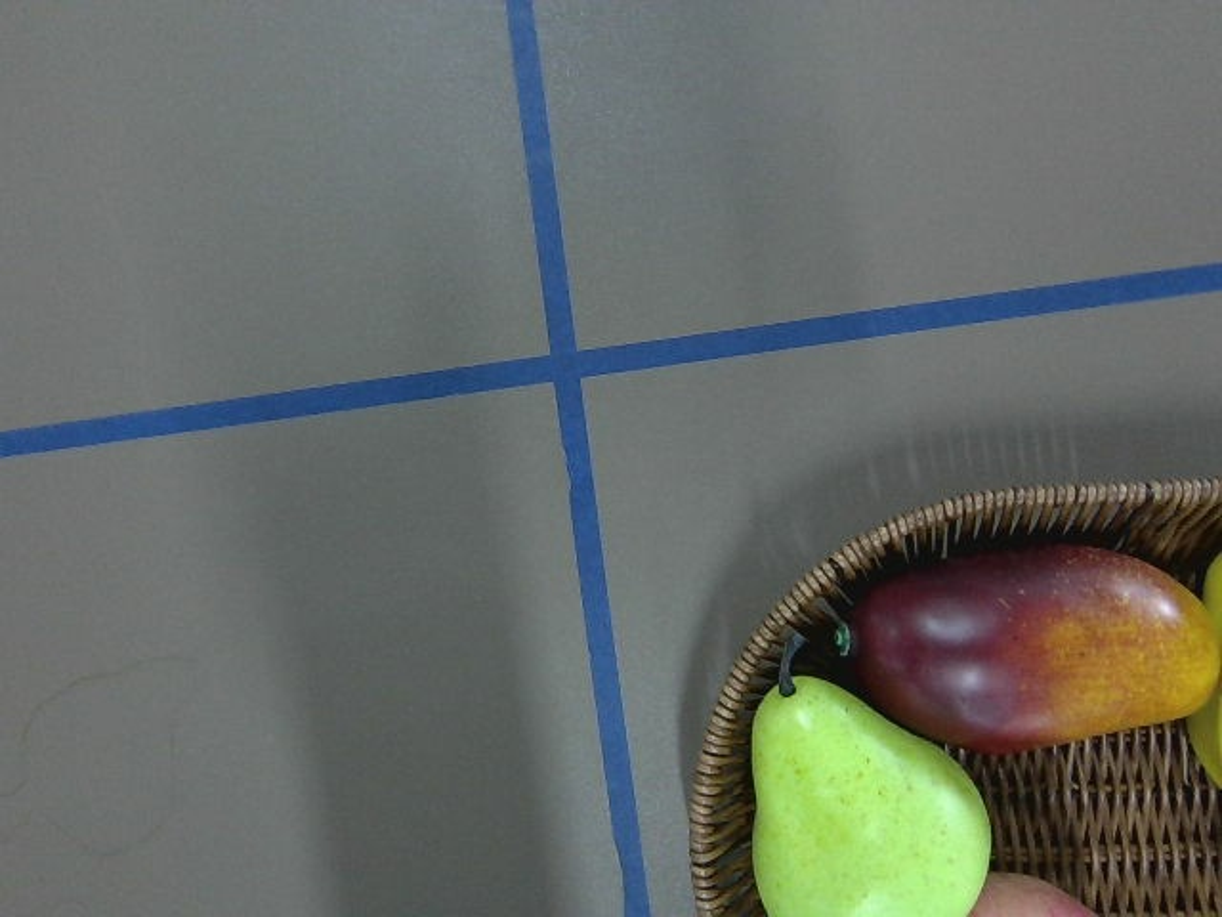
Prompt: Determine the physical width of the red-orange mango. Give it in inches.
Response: 2.4 inches

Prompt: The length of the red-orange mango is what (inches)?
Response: 4.3 inches

